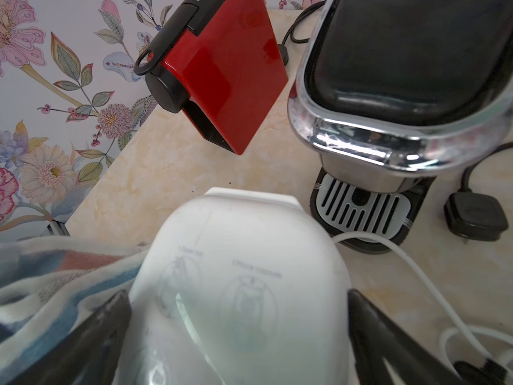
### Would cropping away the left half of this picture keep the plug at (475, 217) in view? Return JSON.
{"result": "yes"}

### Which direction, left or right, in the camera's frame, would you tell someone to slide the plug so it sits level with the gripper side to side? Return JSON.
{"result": "left"}

